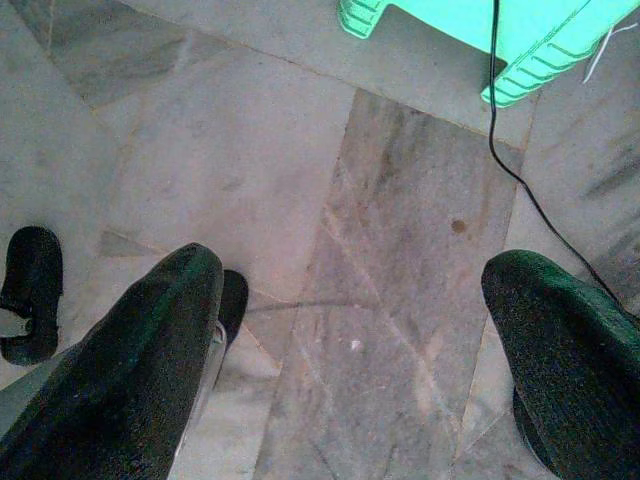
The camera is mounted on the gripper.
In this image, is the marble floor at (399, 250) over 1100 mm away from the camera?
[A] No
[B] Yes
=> [A]
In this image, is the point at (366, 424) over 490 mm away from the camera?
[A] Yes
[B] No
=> [A]
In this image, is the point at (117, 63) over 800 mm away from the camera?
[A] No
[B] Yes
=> [A]
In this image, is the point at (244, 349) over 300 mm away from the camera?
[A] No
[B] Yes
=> [B]
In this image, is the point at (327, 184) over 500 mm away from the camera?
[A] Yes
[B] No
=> [A]
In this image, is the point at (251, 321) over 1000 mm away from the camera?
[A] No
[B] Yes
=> [A]
